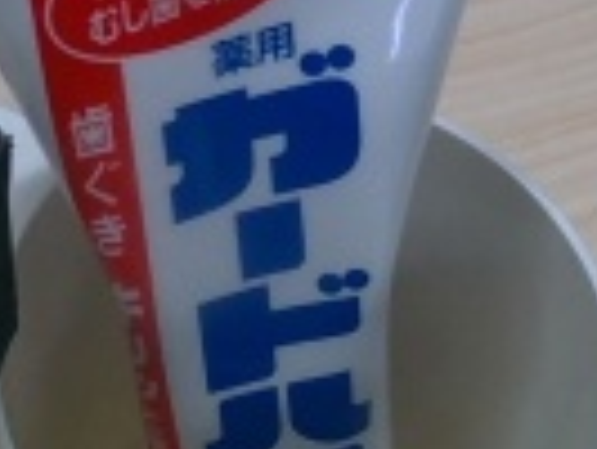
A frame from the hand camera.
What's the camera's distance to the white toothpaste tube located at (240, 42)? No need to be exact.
about 8 cm

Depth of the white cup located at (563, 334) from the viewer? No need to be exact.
about 12 cm

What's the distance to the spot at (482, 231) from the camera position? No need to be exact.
about 14 cm

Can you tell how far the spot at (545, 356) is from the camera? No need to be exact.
about 12 cm

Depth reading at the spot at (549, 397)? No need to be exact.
about 12 cm

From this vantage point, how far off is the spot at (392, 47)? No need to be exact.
about 8 cm

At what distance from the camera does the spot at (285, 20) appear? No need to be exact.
about 8 cm

